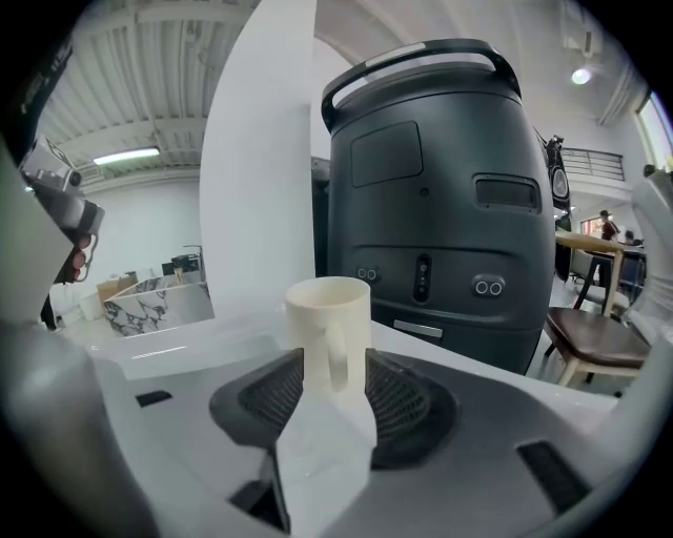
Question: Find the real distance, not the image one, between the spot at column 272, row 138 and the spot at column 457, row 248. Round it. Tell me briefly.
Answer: approx 42 cm

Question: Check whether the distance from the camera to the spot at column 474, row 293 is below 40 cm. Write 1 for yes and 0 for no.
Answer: 1

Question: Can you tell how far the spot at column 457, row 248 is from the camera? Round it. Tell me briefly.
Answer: That's 22 cm.

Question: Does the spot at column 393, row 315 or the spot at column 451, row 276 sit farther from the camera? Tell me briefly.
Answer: That's the spot at column 393, row 315.

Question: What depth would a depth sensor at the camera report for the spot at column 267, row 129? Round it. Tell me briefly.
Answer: Depth: 26 cm.

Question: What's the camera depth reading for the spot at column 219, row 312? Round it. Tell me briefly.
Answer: The camera is 26 cm from the spot at column 219, row 312.

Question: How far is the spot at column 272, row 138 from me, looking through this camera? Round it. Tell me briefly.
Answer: Its depth is about 27 cm.

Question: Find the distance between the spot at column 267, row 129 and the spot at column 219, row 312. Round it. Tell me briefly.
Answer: Approximately 39 cm.

